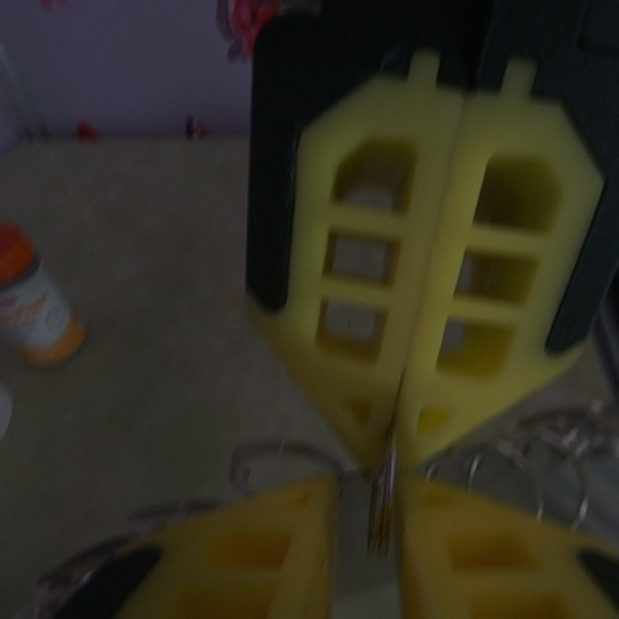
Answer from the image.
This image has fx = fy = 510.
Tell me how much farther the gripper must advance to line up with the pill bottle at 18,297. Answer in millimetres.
247

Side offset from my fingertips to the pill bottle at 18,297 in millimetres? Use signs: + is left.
252

